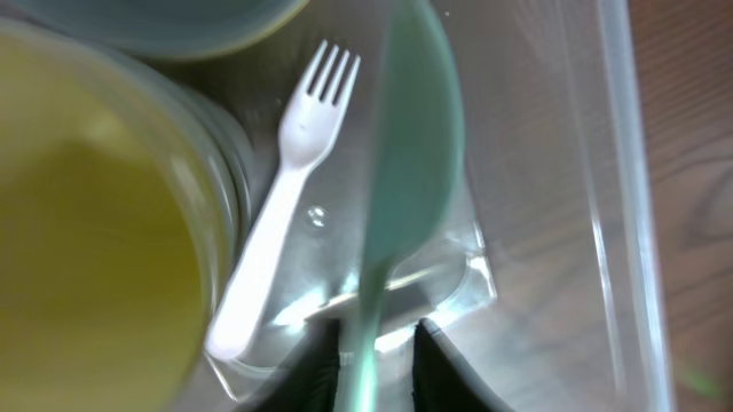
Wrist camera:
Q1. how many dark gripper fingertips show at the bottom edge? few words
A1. two fingertips

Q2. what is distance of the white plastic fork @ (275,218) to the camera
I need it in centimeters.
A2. About 18.1cm

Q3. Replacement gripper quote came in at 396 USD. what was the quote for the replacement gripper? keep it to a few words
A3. 396 USD

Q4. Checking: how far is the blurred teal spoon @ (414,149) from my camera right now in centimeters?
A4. About 18.7cm

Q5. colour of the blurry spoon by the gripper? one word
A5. green

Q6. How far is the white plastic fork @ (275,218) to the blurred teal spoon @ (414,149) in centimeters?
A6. About 7.6cm

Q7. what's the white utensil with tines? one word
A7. fork

